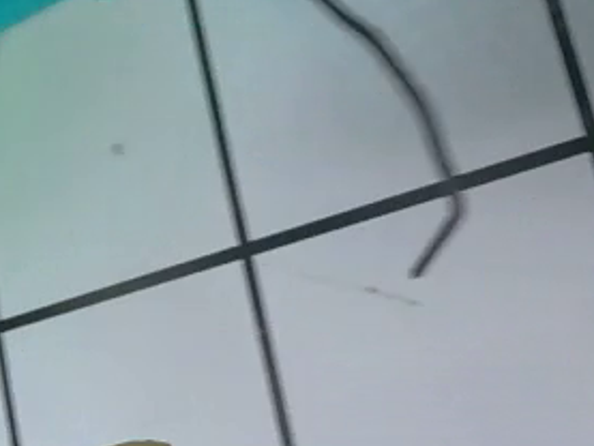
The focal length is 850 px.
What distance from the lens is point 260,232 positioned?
0.237 metres

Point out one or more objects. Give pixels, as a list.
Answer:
- black cable (339, 16)

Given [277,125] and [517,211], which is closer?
[517,211]

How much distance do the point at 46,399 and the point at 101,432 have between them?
0.078 ft

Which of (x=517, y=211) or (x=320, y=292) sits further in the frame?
(x=320, y=292)

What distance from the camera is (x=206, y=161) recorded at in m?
0.246

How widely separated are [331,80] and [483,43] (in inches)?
1.70

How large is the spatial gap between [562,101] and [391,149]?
0.046 metres

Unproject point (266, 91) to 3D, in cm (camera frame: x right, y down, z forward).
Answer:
(-0.8, -3.7, 23.6)

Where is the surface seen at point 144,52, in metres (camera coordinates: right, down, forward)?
(-0.045, -0.052, 0.258)

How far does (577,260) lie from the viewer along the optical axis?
0.631 feet

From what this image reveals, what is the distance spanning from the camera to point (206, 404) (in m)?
0.245

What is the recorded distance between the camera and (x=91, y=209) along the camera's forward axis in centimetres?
26.8

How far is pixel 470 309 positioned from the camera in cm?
20.6

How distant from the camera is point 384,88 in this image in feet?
0.715

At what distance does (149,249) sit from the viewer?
0.256 meters

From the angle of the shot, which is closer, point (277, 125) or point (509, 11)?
point (509, 11)

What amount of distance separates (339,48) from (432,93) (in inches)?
1.17
